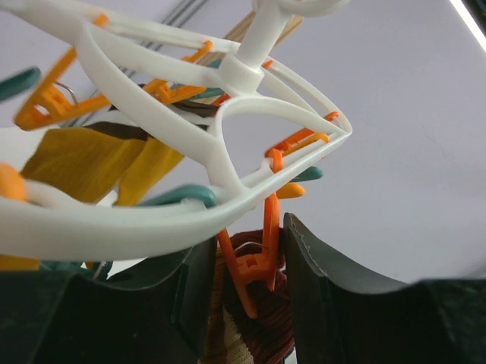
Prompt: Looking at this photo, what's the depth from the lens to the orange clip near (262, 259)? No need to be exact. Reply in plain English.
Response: Its depth is about 13 centimetres.

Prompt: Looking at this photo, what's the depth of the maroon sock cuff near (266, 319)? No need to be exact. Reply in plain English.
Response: Its depth is about 13 centimetres.

